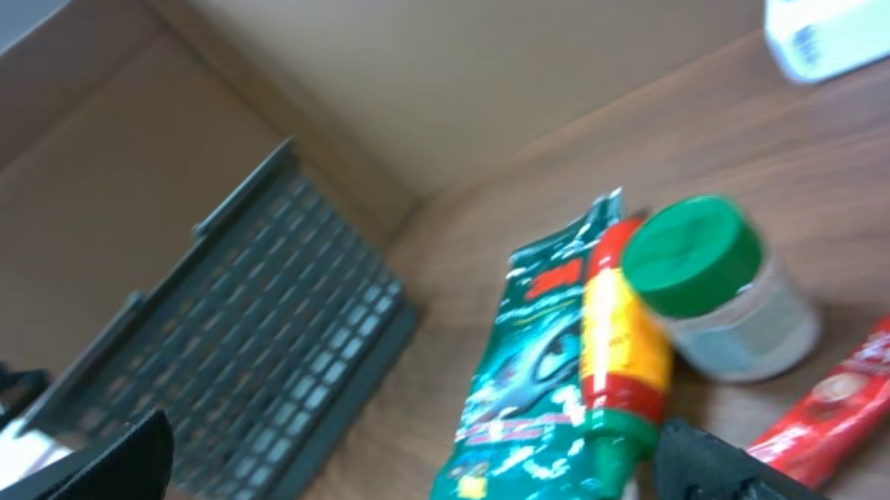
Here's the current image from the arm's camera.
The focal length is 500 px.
Tell me how the hand must move, in its own frame, to be at the teal pack at pixel (515, 480).
Answer: right by 6.3 cm, down by 18.7 cm and forward by 15.5 cm
Is the small red packet at pixel (835, 417) on the gripper's right or left side?
Answer: right
How far is the green lid at pixel (693, 252) from my fingertips?
Answer: 20.3 cm
Robot self-check: advance 3.8 cm in gripper direction; still short of the small red packet at pixel (835, 417)? Write 1 for yes and 0 for no.
Answer: 1
